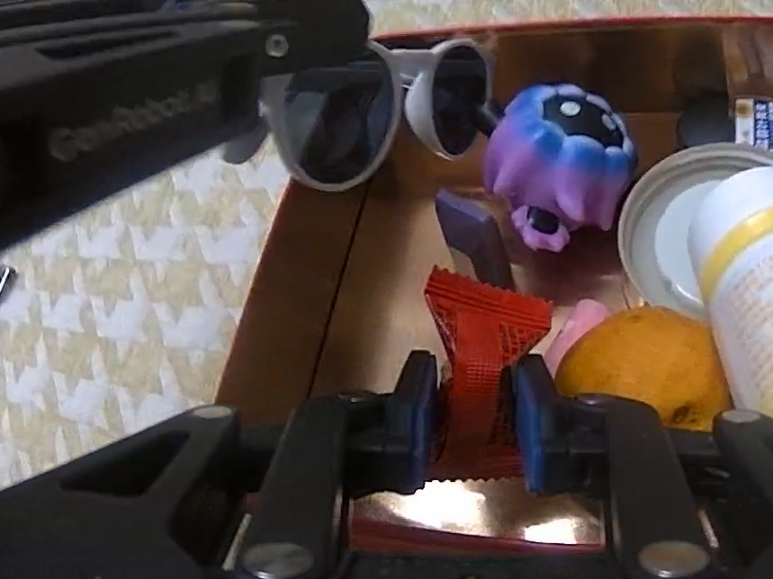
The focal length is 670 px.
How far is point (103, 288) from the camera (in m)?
0.297
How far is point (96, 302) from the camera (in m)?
0.292
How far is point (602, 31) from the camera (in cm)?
24.1
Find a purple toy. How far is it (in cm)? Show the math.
Position in the image: (560, 155)
Edge pixels: (525, 243), (588, 93)
Span in pixels = sqrt((588 - 525)^2 + (243 - 93)^2) = 163 px
Physical span: about 5.5 cm
Distance = focal length * physical span / span in pixels = 670 * 5.5 / 163 = 22.6 cm
